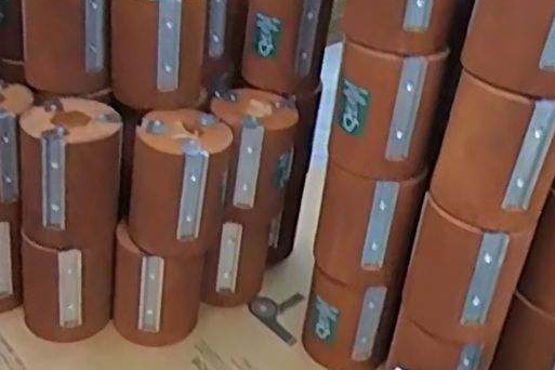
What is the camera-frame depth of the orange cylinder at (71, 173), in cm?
55.2
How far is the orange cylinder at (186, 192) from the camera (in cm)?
56.0
